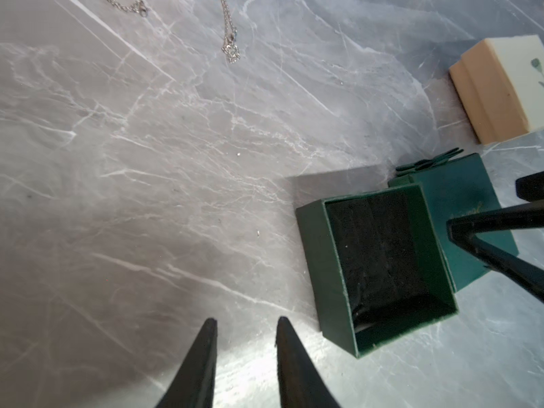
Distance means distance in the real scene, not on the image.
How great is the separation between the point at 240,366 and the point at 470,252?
159 millimetres

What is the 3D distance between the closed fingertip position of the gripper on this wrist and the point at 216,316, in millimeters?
48

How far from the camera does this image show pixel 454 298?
15.9 centimetres

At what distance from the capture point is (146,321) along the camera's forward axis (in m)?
0.121

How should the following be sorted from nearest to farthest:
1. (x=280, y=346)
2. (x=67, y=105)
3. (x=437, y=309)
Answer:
1. (x=280, y=346)
2. (x=67, y=105)
3. (x=437, y=309)

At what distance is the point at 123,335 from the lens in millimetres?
116

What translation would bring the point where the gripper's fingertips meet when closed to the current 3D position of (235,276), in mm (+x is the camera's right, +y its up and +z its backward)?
(-13, 6, -47)

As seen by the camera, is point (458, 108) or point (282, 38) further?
point (458, 108)

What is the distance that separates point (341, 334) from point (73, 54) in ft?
0.744

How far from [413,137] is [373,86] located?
57 mm

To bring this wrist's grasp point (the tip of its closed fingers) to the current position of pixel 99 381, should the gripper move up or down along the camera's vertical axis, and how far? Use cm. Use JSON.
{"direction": "down", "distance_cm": 3.6}

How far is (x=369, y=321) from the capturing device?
153 mm

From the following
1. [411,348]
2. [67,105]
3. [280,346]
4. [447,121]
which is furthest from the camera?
[447,121]

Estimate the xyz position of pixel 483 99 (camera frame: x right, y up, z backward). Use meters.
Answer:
(0.199, 0.093, -0.238)

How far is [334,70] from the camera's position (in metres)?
0.204

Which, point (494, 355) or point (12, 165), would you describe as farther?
point (494, 355)

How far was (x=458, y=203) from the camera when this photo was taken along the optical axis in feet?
0.643

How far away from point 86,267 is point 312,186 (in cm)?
15.0

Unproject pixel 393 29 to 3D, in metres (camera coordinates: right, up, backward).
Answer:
(0.121, 0.165, -0.242)

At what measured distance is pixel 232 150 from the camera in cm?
15.6

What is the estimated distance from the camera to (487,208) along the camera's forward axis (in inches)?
8.14

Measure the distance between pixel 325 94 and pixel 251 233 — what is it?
0.414 feet

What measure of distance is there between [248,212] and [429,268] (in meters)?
0.128

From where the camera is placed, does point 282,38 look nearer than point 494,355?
Yes

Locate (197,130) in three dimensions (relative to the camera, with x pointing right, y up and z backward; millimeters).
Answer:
(-51, 47, -150)

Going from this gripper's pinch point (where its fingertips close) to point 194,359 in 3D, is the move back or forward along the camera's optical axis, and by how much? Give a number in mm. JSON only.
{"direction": "back", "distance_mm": 26}

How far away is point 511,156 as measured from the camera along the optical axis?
269mm
